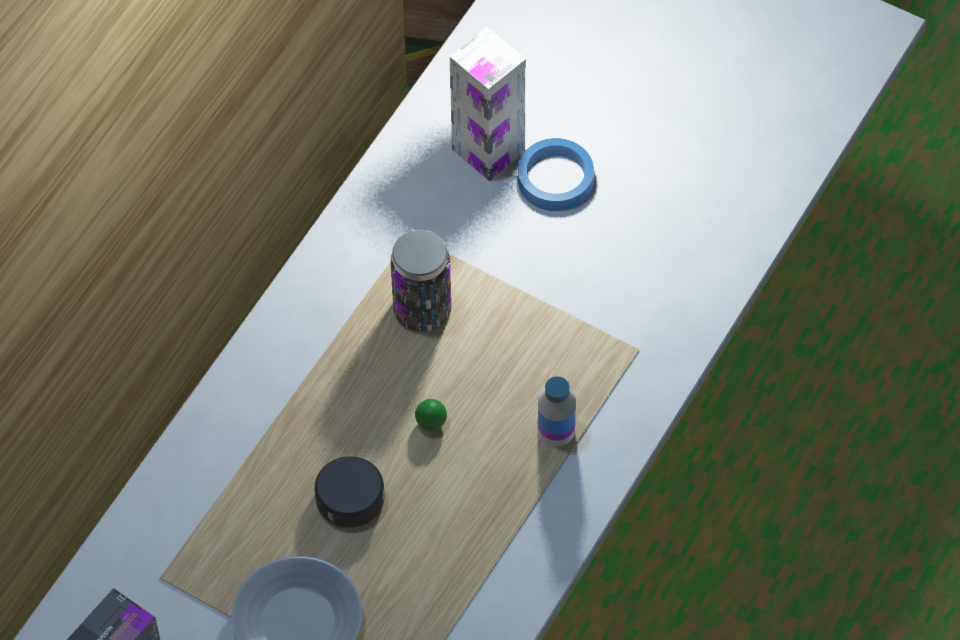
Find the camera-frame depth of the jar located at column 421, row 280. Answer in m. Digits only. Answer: 4.00
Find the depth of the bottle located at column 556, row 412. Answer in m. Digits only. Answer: 3.95
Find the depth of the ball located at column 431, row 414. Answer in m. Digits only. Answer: 4.00
